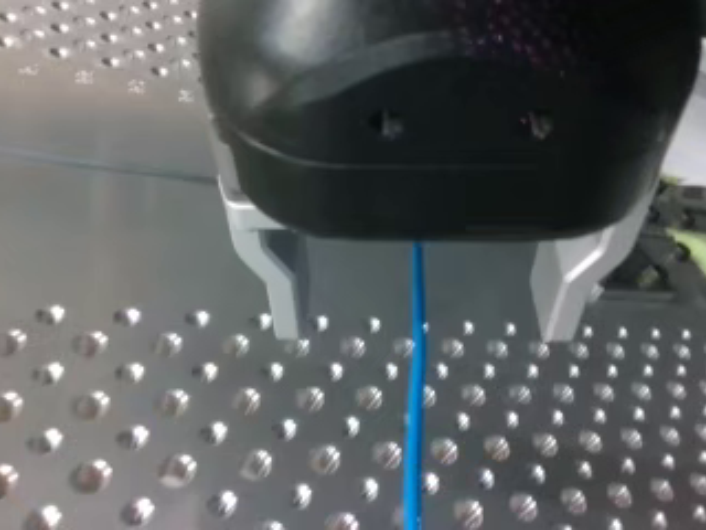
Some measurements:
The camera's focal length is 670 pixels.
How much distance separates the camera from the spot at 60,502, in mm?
154

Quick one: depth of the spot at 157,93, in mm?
286

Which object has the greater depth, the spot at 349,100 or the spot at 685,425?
spot at 685,425

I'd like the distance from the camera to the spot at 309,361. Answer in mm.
210

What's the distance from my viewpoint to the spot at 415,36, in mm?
71

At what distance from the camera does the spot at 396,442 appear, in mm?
199

